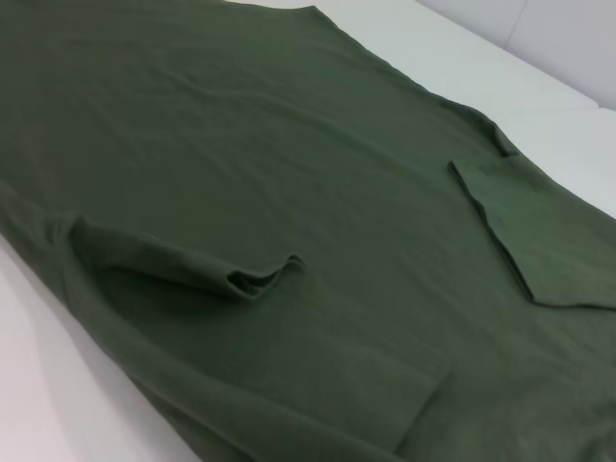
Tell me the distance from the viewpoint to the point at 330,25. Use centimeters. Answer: 79.9 centimeters.
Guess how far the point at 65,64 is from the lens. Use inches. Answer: About 18.9 inches.
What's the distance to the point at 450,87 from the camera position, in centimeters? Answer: The point at 450,87 sits about 73.0 centimeters away.
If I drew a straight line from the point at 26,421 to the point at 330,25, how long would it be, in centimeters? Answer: Around 69.0 centimeters.
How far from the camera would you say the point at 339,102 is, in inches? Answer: The depth is 22.8 inches.
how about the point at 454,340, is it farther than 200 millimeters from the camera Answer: Yep
